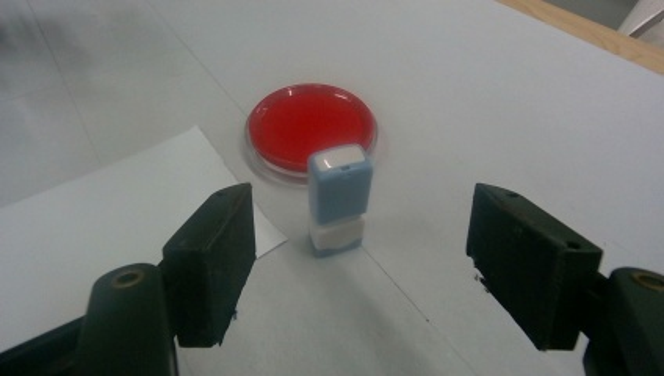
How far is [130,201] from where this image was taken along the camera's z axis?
184 millimetres

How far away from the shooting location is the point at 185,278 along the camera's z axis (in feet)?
0.219

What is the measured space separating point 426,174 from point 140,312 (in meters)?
0.173

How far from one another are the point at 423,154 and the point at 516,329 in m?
0.108

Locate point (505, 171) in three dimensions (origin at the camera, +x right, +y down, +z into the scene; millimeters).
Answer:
(105, -10, 206)

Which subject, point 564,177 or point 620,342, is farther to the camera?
point 564,177

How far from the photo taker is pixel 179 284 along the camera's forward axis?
67 mm

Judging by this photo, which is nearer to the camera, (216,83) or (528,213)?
(528,213)

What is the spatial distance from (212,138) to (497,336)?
18.9 cm

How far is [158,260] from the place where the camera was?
0.536ft

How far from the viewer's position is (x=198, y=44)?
0.932 ft

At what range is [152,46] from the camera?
28.1 centimetres

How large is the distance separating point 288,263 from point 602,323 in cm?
12.4

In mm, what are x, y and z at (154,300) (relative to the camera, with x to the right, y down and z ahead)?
(-31, 20, 59)

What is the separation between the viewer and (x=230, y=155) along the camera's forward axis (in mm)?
207

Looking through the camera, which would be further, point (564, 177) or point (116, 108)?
point (116, 108)

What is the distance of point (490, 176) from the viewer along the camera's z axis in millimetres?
203

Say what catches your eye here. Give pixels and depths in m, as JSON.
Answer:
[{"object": "little blue-and-white stamp", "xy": [339, 198], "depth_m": 0.131}]
